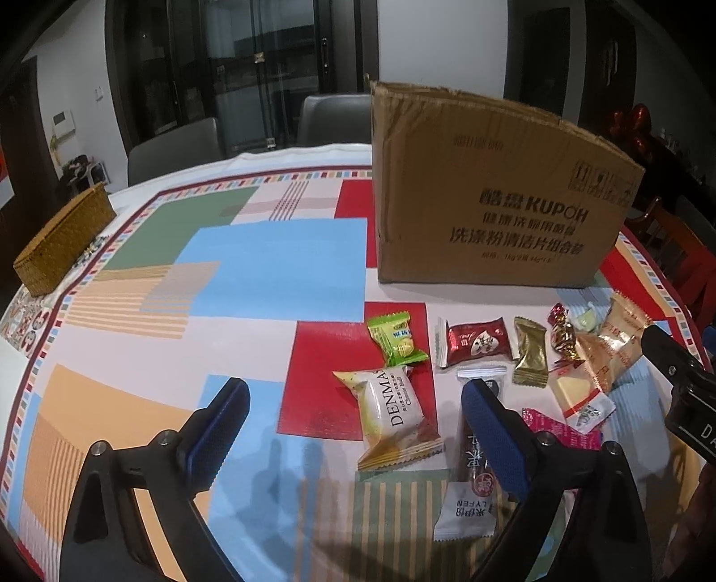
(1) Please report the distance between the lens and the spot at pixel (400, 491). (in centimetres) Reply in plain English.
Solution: In this image, the depth of the spot at pixel (400, 491) is roughly 12.2 cm.
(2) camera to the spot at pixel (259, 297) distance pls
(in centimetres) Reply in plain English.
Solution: The distance from the camera to the spot at pixel (259, 297) is 22.2 cm.
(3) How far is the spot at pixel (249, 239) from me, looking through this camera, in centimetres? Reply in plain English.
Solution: The spot at pixel (249, 239) appears at a camera distance of 28.6 cm.
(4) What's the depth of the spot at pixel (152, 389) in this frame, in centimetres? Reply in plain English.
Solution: From where the picture was taken, the spot at pixel (152, 389) is about 16.2 cm away.
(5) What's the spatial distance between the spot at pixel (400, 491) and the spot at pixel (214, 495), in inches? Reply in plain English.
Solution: distance from the spot at pixel (400, 491) to the spot at pixel (214, 495) is roughly 4.2 in
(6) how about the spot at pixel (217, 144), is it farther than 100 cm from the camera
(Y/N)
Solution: N
